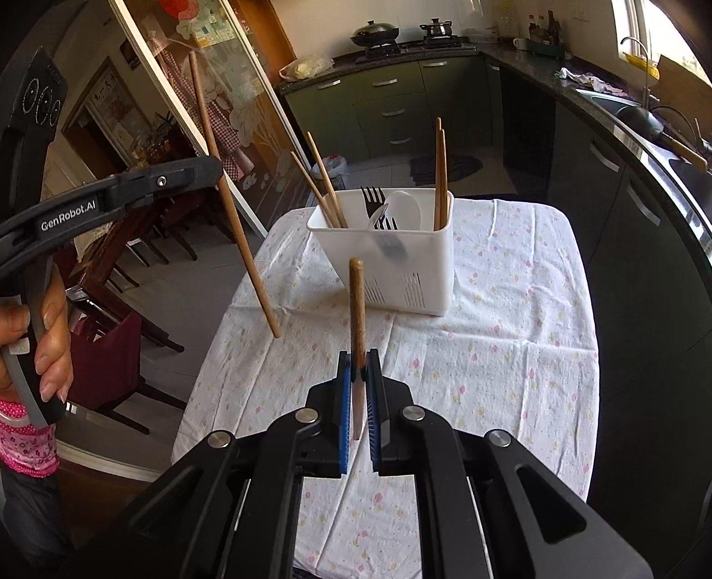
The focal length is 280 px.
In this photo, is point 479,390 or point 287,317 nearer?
point 479,390

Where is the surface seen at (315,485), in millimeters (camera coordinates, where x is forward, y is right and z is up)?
(270, -47, -232)

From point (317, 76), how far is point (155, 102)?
6.311 feet

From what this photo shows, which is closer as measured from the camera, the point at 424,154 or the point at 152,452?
the point at 152,452

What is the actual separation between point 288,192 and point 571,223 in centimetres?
148.1

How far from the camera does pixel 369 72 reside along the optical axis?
1.29 m

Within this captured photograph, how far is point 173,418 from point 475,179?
234.5 centimetres

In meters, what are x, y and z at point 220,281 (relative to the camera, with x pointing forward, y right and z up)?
(1.720, -0.905, 0.054)

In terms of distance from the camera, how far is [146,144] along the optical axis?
169.8 centimetres

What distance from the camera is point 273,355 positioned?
39.4cm

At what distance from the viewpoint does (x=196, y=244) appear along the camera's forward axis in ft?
7.00

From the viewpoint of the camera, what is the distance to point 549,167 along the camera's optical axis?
80.2 centimetres

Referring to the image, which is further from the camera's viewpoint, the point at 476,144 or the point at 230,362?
the point at 476,144

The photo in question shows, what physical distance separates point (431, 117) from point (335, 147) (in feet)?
2.29

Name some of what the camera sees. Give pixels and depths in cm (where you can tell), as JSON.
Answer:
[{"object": "white flowered cloth", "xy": [492, 357], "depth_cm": 29.6}, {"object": "glass sliding door", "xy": [211, 86]}, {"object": "white spoon", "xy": [404, 210], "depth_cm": 28.3}, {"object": "white utensil holder", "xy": [429, 267], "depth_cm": 26.8}, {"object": "black fork", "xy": [373, 197], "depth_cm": 28.9}]

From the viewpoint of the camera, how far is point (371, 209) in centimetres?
30.4

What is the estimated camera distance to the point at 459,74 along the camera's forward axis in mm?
1209

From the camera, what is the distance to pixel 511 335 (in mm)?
304
